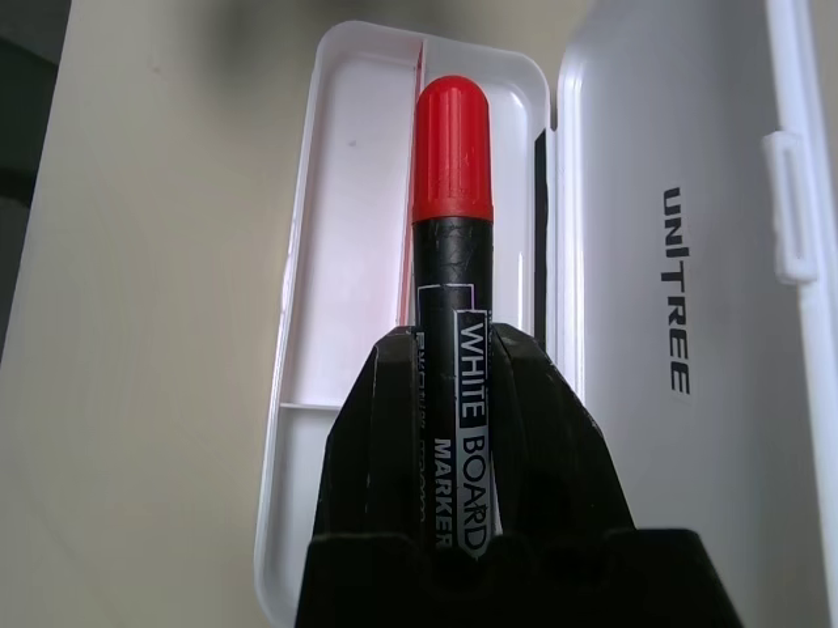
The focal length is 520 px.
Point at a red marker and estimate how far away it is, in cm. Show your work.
Pixel: (452, 144)
Edges: (453, 76), (453, 546)
Size in the image = 546 - 76 = 470 px
Actual size ≈ 9.6 cm
Distance = focal length × actual size / size in the image = 520 × 9.6 / 470 = 10.6 cm
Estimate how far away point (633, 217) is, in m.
0.151
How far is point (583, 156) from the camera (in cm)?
18.0
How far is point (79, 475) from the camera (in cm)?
15.1
